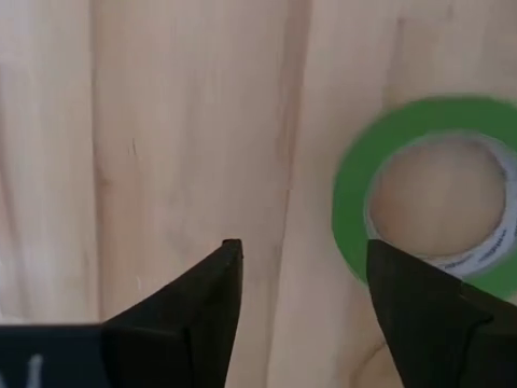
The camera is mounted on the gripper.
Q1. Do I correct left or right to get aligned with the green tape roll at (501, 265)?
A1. right

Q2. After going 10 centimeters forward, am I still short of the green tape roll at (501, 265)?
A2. Nope.

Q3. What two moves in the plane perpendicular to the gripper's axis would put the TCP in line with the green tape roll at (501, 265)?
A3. Right by 11.7 centimeters, then down by 4.7 centimeters.

